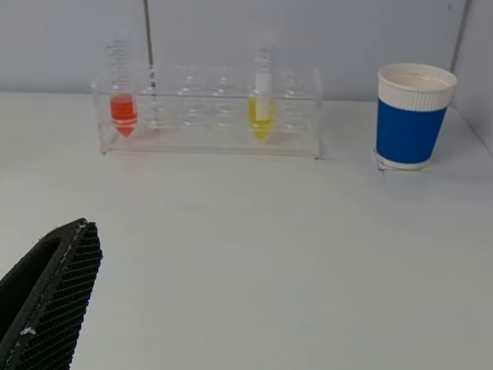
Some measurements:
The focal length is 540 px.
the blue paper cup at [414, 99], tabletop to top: 0.088 m
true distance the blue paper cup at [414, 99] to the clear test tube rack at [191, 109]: 0.240 m
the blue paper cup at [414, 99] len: 0.111 m
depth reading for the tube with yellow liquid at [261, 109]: 0.555 m
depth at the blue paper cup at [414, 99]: 0.511 m
